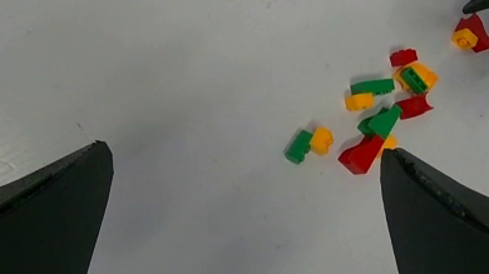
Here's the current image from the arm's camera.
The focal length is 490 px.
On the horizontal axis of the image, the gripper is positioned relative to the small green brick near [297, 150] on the left.
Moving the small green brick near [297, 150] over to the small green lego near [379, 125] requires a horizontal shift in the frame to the right.
